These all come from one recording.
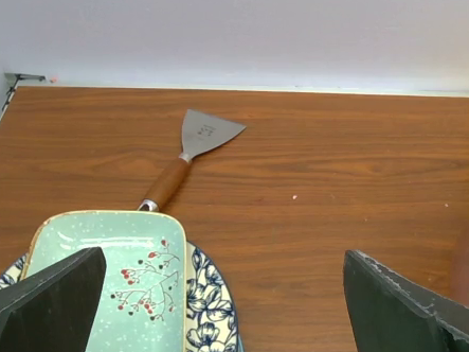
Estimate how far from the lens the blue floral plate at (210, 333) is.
Around 0.343 m.
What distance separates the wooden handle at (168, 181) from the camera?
Around 0.483 m.
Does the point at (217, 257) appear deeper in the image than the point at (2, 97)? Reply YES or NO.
NO.
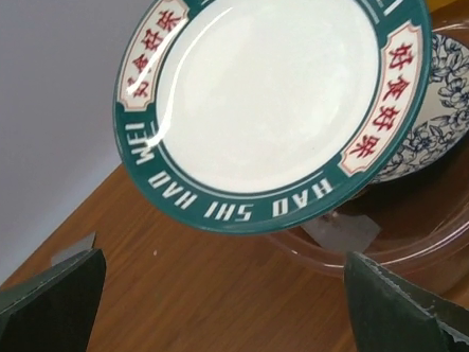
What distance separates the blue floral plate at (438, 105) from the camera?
Around 0.417 m.
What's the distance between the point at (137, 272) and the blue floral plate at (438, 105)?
Around 0.411 m.
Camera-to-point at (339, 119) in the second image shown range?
Around 0.234 m.
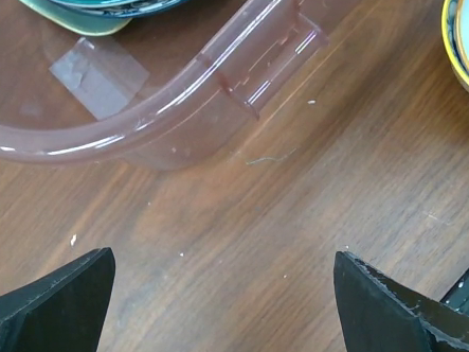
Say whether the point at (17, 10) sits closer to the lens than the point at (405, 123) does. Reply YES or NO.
NO.
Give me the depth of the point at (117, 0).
Around 0.281 m.
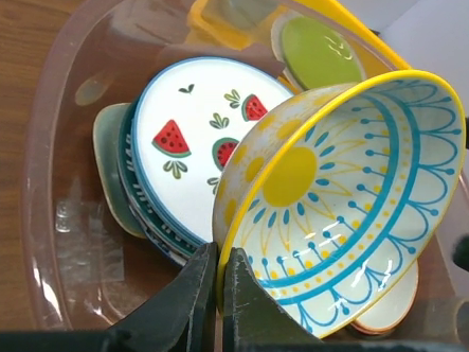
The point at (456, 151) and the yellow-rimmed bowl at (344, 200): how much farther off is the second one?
Around 0.033 m.
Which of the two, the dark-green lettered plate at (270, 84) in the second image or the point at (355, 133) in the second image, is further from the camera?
The dark-green lettered plate at (270, 84) in the second image.
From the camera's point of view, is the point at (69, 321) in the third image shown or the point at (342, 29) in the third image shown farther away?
The point at (342, 29) in the third image shown.
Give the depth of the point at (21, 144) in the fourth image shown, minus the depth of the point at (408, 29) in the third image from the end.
0.146 m.
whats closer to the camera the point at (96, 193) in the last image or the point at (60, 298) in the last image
The point at (60, 298) in the last image.
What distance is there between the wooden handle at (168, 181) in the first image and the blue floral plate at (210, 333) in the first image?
Around 0.196 m.
